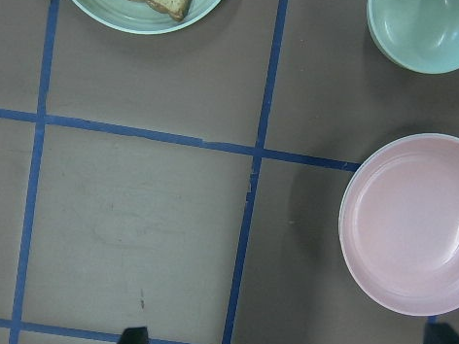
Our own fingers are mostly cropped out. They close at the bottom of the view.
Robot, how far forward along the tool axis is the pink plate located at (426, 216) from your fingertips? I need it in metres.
0.37 m.
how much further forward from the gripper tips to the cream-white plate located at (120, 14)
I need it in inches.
14 in.
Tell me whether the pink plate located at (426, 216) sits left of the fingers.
No.
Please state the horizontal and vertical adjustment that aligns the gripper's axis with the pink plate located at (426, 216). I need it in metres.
Right by 0.19 m; down by 0.03 m.
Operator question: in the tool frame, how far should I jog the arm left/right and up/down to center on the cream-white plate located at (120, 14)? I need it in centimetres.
Left by 15 cm; up by 19 cm.
